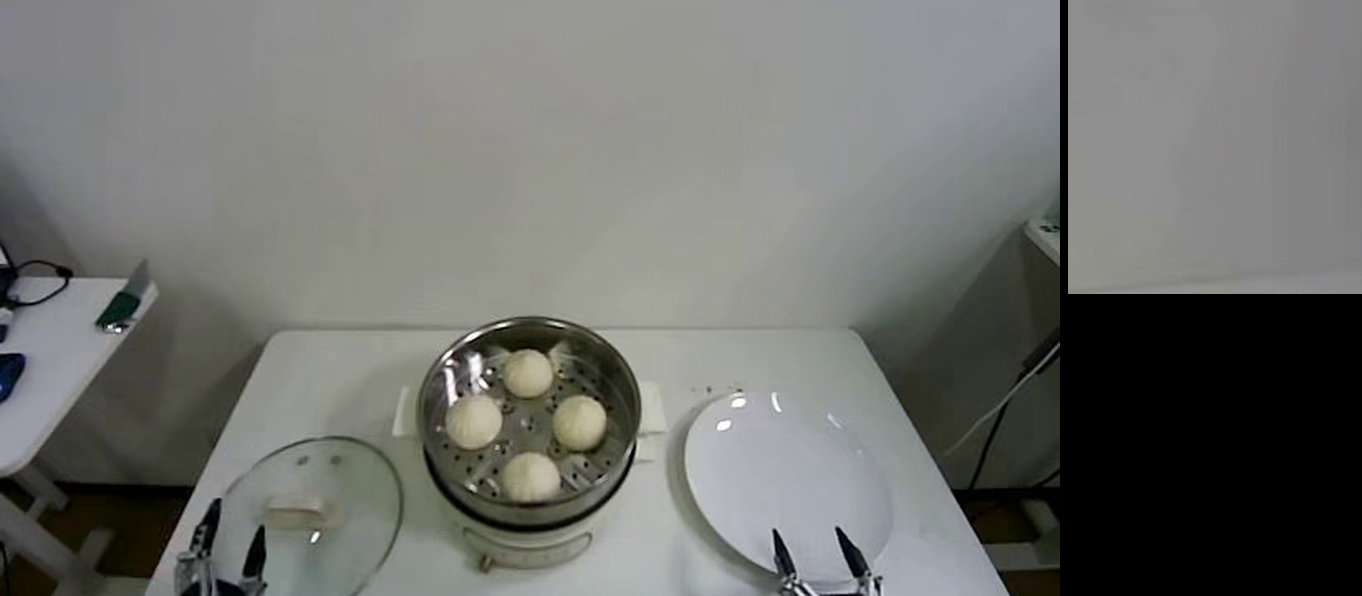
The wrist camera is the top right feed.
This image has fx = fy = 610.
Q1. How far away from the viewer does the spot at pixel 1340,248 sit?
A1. The depth is 71.0 cm.

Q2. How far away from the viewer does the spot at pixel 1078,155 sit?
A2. The depth is 66.3 cm.

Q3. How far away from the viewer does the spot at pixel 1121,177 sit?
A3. The depth is 67.0 cm.

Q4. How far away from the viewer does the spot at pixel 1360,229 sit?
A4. The depth is 71.1 cm.

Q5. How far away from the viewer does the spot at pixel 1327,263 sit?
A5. The depth is 70.9 cm.

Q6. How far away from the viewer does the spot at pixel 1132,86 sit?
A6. The depth is 66.4 cm.

